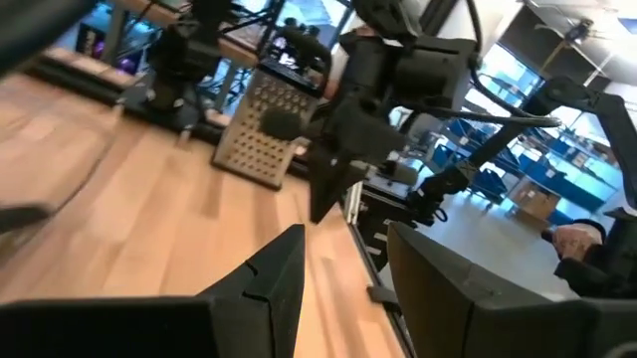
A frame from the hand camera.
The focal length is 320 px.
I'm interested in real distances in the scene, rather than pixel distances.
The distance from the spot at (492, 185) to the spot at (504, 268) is 7 feet.
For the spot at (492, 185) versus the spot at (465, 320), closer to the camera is the spot at (465, 320).
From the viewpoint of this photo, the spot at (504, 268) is 10 feet away.
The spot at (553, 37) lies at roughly 14 feet from the camera.
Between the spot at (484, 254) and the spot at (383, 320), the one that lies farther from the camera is the spot at (484, 254).
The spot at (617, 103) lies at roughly 2 feet from the camera.
